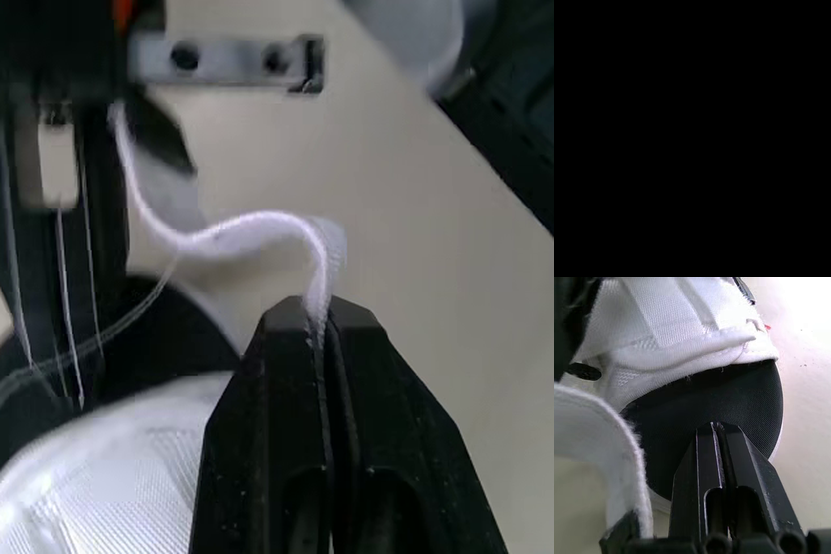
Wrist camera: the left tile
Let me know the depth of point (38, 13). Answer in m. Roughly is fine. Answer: about 0.09m
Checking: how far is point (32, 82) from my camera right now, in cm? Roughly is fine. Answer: about 9cm
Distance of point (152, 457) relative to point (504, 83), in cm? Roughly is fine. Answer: about 33cm
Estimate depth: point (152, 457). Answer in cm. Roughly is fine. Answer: about 10cm
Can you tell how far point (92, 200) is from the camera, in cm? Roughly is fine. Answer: about 11cm
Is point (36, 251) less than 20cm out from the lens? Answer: yes
